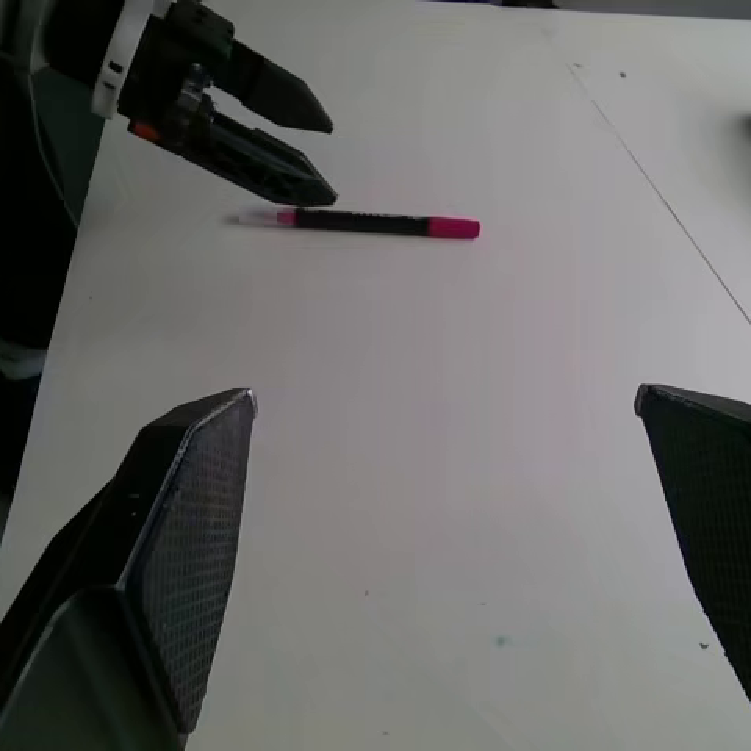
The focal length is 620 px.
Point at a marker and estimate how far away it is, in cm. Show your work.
Position in the image: (446, 227)
Edge pixels: (277, 217), (478, 229)
Size in the image = √((478 - 277)² + (229 - 217)²) = 201 px
Physical size ≈ 12.3 cm
Distance from the camera = focal length · physical size / size in the image = 620 · 12.3 / 201 = 37.9 cm
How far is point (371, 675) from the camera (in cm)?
21.2
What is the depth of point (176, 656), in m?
0.07
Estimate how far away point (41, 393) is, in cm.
27.7
